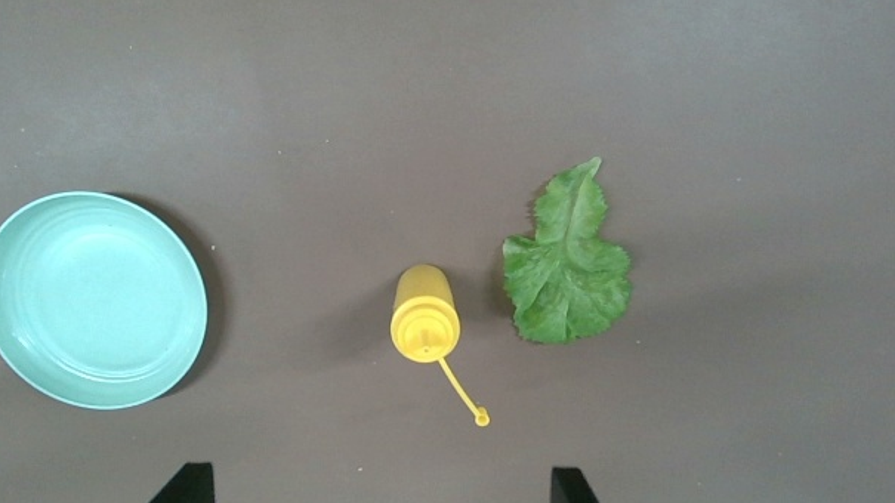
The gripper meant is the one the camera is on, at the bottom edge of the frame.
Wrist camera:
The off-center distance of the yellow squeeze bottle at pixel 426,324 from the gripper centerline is 14 mm right.
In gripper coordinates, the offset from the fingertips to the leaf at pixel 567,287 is 143 mm right, 4 mm up and 359 mm forward.
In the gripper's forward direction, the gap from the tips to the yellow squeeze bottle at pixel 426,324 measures 218 mm.
